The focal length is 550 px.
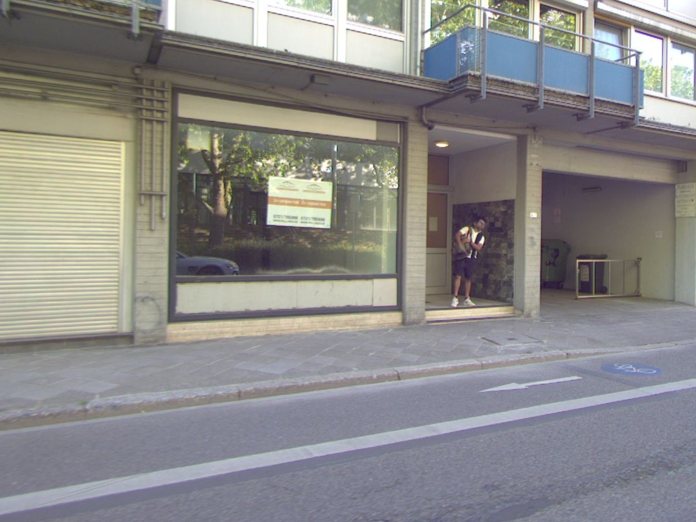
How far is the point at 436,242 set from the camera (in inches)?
502

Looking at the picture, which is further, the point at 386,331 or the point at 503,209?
the point at 503,209

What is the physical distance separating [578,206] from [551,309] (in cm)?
632

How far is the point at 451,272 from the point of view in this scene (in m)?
10.2

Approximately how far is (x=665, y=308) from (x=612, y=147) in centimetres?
360

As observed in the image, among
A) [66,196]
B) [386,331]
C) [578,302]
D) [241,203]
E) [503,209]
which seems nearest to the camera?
[66,196]

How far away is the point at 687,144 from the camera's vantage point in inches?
457

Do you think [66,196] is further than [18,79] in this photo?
Yes

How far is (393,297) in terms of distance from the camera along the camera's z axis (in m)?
9.33

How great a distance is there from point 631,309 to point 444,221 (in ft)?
14.6

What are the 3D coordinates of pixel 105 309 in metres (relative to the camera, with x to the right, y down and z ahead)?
(-3.08, 0.60, 7.68)

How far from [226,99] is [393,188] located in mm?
3034

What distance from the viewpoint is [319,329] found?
8714 mm

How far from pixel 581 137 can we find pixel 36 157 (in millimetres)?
9187

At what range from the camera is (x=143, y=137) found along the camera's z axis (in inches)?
301

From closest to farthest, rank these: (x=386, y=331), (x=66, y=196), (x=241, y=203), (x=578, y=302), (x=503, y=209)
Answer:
(x=66, y=196), (x=386, y=331), (x=503, y=209), (x=578, y=302), (x=241, y=203)

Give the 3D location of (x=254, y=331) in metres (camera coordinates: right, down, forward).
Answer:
(-1.34, 0.99, 8.44)

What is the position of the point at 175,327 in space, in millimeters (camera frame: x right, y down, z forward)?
(-2300, 863, 7970)

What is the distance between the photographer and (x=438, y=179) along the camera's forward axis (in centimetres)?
1259

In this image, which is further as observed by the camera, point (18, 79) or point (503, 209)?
point (503, 209)

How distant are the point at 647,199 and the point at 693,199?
1.40 m

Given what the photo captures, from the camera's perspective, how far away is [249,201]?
63.9ft

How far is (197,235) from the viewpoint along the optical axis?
71.2 ft
